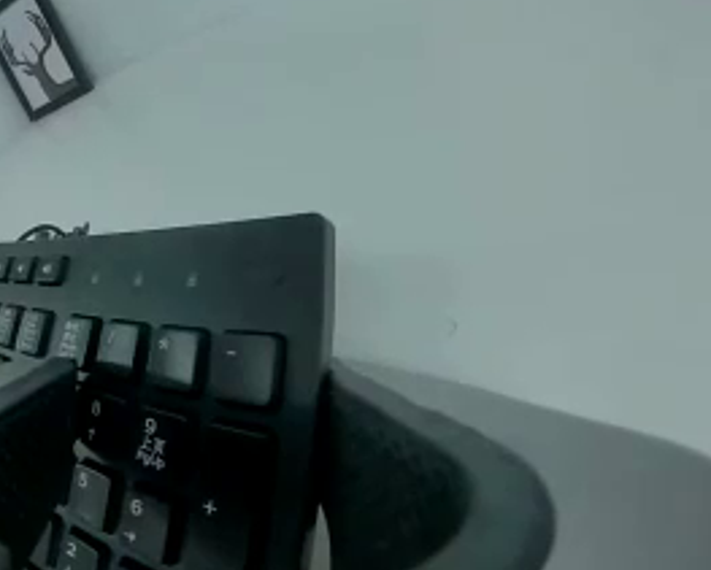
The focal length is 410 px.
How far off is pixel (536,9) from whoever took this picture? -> roughly 21.9cm
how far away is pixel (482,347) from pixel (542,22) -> roughly 19.1cm
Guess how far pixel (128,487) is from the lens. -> roughly 10.4cm
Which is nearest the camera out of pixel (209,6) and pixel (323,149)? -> pixel (323,149)
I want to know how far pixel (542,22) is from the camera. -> roughly 21.0cm
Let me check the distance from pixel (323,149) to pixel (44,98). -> roughly 55.0cm
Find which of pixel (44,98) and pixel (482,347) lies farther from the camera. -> pixel (44,98)
